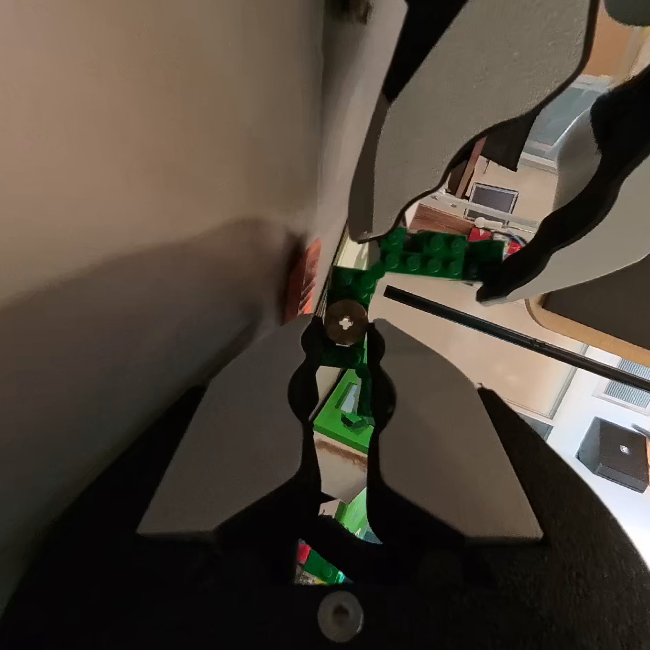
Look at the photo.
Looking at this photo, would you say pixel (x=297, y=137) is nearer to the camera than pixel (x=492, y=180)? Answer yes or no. Yes.
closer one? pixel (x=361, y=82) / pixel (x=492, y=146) pixel (x=361, y=82)
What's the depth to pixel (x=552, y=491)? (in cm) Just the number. 6.6
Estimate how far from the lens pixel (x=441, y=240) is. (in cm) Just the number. 13.4
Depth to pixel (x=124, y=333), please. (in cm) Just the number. 6.7
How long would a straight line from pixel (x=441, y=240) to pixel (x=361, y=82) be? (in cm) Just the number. 5.9
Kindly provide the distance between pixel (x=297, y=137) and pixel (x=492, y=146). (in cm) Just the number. 276.7
